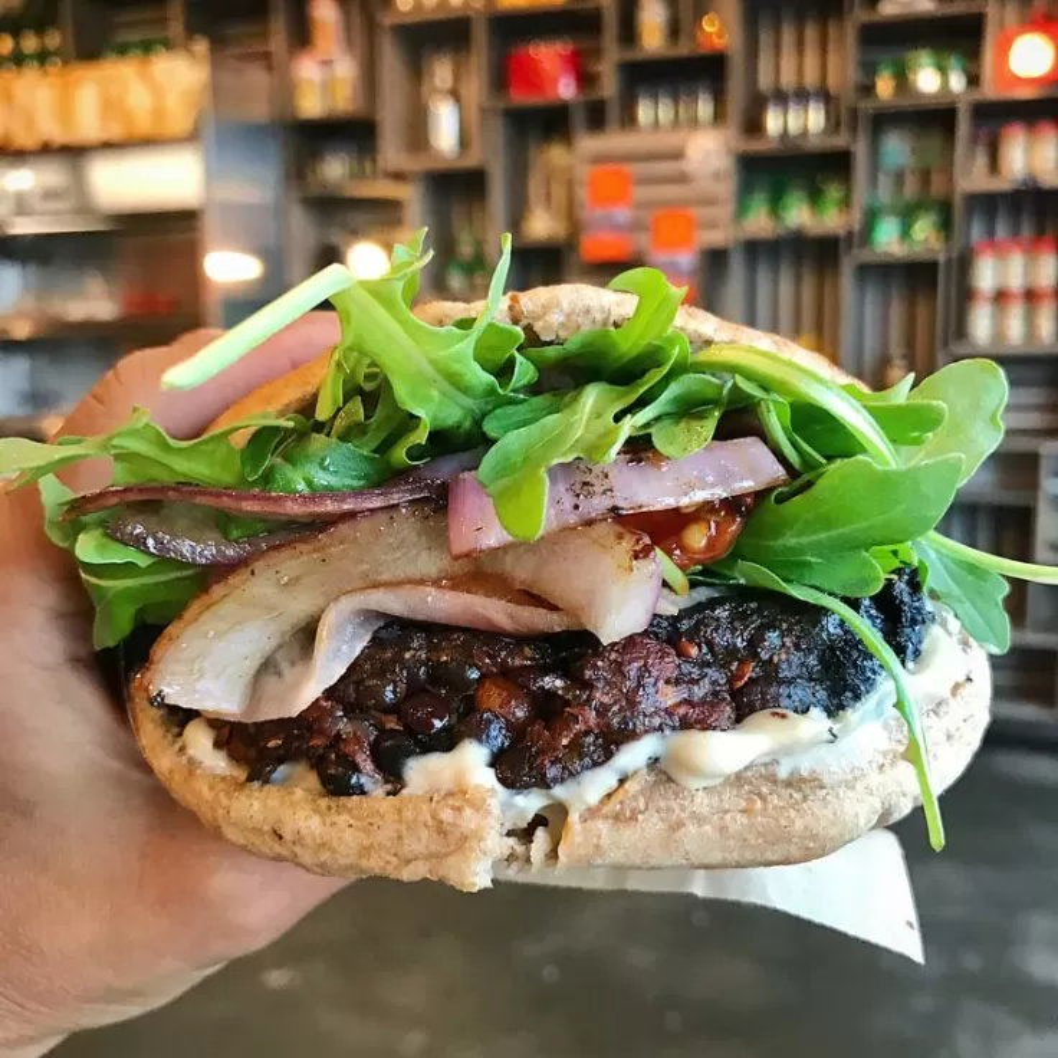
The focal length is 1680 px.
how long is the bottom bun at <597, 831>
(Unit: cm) 9.9 cm
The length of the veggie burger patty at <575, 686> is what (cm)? 9.7 cm
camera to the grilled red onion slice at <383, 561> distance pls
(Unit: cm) 22.0 cm
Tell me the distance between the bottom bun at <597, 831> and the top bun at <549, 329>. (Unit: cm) 6.5 cm
